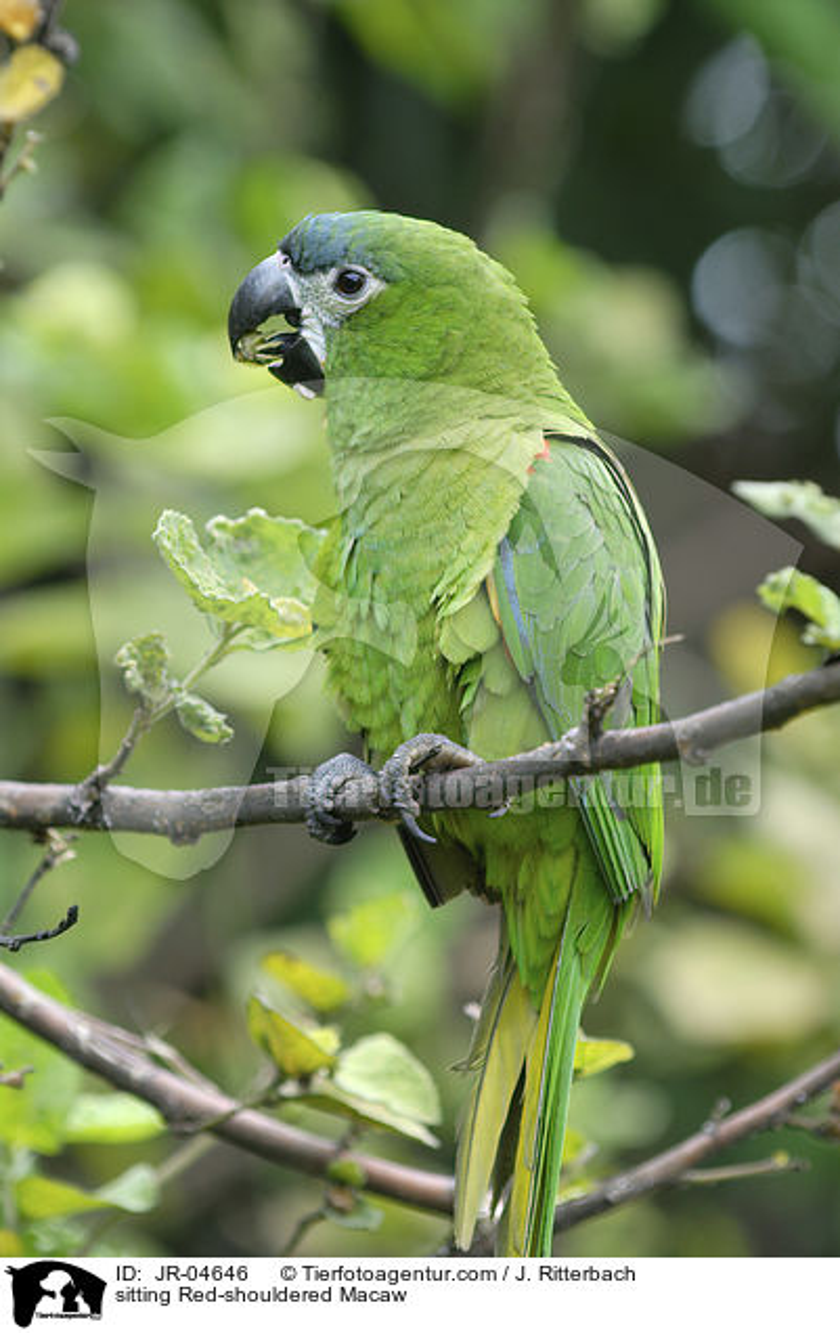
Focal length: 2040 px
Input: I'd like the distance from the camera to the green parrot. I need it in centimeters.
Output: 58.7 cm
Input: I need the width of the green parrot. I need it in centimeters.
Output: 9.6 cm
Input: The green parrot — how long is it in centimeters?
Output: 30.0 cm
